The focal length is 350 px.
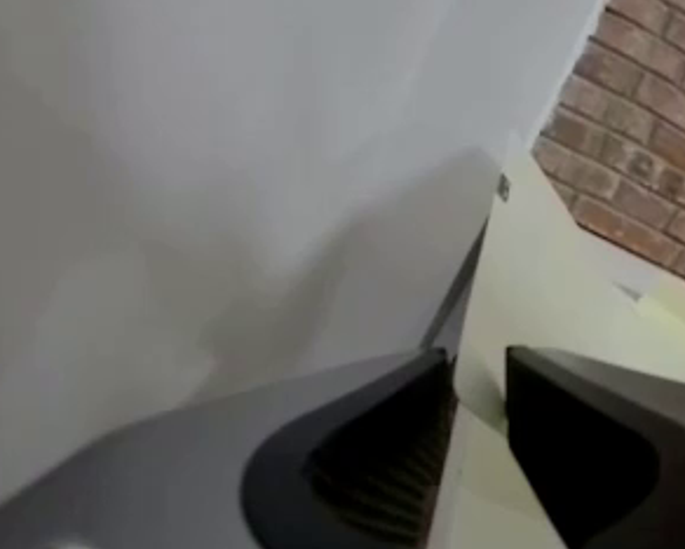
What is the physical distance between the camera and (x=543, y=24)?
26.2 centimetres

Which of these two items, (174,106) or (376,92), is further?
(376,92)

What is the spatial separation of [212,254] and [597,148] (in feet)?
1.837

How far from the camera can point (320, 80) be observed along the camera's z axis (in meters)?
0.243

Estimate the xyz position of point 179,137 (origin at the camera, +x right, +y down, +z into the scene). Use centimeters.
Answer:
(-9.5, -7.0, 19.2)

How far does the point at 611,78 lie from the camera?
371mm

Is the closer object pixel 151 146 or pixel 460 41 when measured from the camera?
pixel 151 146

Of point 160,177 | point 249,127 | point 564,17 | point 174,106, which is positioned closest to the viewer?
point 174,106

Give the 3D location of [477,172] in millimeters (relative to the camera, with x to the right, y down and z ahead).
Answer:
(158, -121, 386)

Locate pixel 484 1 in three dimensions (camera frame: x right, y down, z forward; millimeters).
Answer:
(130, -286, 271)

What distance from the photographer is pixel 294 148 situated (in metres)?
0.271

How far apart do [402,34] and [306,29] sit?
0.402ft

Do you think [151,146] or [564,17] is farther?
[564,17]

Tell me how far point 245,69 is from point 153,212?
0.321ft

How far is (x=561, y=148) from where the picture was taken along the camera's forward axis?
18.38 inches

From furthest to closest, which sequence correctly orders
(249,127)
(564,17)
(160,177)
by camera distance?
(564,17) > (249,127) > (160,177)

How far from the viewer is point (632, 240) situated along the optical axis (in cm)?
48.1

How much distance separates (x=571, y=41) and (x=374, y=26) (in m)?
0.306

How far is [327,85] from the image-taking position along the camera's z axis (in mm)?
252

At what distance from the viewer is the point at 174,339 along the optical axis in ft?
0.918

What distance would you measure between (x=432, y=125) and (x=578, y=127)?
0.289 meters

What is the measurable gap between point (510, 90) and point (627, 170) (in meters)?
0.312

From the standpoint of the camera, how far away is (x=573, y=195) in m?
0.496
